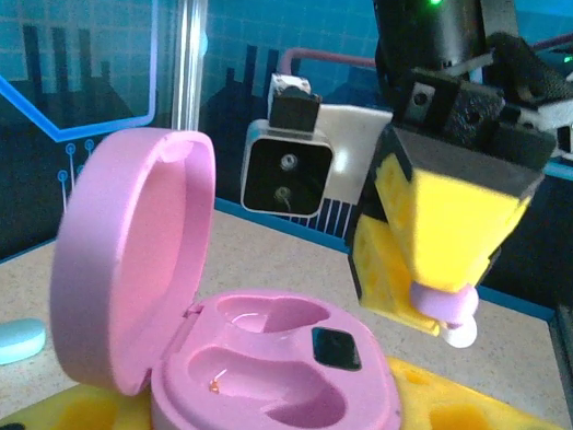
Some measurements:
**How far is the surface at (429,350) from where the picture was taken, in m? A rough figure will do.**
0.53

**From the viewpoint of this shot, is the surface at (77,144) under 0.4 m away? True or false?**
False.

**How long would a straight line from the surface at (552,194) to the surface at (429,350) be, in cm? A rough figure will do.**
31

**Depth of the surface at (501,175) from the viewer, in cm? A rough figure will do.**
15

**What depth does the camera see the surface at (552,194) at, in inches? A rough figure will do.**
25

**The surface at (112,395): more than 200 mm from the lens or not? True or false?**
False.

